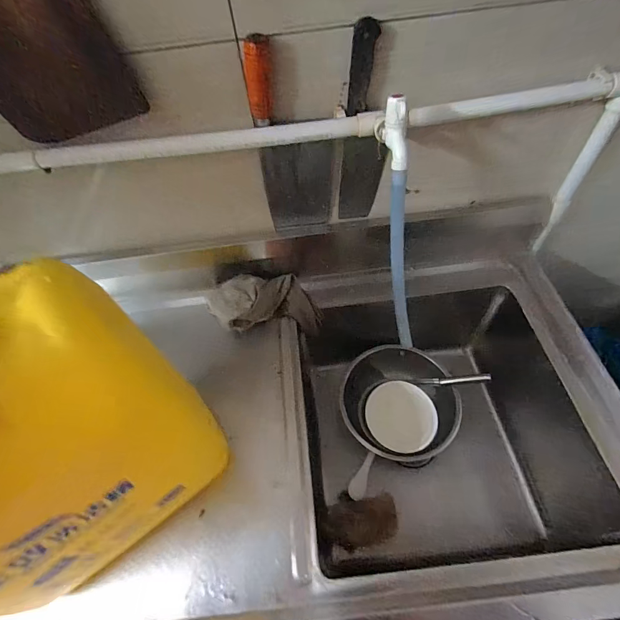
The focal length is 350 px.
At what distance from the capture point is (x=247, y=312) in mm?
683

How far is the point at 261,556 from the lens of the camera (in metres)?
0.509

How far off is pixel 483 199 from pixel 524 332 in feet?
0.947

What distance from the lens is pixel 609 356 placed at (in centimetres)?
101.5

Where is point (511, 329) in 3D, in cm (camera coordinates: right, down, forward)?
(44.2, 4.2, 76.8)

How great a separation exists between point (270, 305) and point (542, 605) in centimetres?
60.8

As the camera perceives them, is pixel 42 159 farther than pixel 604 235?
No

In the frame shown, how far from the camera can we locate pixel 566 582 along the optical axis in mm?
473

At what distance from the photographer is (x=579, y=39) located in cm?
53.0

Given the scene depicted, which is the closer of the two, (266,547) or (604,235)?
(266,547)

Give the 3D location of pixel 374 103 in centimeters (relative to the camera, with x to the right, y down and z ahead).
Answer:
(9.6, -30.6, 52.0)

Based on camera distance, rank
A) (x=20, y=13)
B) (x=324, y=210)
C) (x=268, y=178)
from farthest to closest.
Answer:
(x=324, y=210) > (x=268, y=178) > (x=20, y=13)

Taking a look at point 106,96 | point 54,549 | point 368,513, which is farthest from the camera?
point 368,513

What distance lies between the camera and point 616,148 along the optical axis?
3.453ft

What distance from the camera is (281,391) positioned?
66.1 cm

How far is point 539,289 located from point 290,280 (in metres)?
0.525

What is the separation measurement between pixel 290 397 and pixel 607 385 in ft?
1.804

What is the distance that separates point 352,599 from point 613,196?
1.302 metres

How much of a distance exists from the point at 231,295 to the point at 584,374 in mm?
655

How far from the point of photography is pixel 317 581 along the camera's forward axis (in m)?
0.486

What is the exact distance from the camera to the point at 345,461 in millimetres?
824

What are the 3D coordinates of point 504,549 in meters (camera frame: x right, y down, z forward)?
(0.400, 0.494, 0.722)

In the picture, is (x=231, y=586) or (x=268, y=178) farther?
(x=268, y=178)
